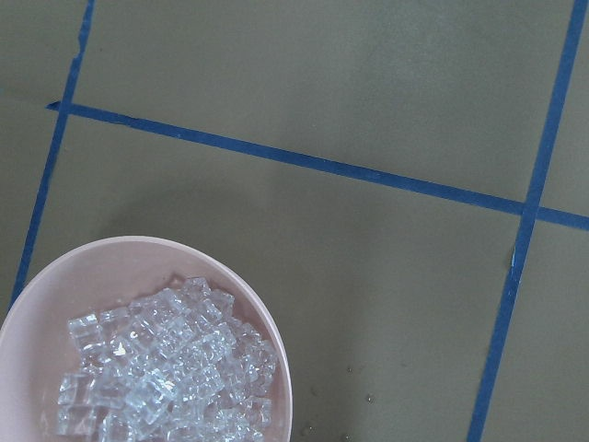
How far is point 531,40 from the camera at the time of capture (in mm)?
330

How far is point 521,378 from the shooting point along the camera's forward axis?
12.60 inches

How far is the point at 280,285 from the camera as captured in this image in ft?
1.146

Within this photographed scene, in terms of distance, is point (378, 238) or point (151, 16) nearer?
point (378, 238)

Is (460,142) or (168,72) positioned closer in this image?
(460,142)

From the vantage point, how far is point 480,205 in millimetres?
330

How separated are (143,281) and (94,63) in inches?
8.04

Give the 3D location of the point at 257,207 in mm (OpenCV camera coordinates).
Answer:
(-32, -10, 355)

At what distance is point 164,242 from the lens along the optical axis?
0.264 m

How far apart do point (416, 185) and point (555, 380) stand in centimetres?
17.8

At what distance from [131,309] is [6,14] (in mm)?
309

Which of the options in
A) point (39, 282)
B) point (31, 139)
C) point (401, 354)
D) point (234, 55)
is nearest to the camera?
point (39, 282)

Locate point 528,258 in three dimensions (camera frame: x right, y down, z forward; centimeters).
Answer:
(17.7, 2.9, 32.3)

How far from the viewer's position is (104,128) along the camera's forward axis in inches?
14.92

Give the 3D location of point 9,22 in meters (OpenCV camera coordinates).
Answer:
(-0.270, -0.186, 0.399)

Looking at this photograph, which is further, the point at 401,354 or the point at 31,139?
the point at 31,139

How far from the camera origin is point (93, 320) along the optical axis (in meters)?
0.331

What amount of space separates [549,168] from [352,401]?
9.29 inches

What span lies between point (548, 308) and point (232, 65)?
1.041 feet

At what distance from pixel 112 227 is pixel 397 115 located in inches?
10.25

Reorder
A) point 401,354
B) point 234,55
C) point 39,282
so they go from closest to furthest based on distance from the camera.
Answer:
point 39,282 → point 401,354 → point 234,55

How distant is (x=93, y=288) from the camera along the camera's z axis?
32.2 cm

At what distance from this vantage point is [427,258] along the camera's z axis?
334 millimetres
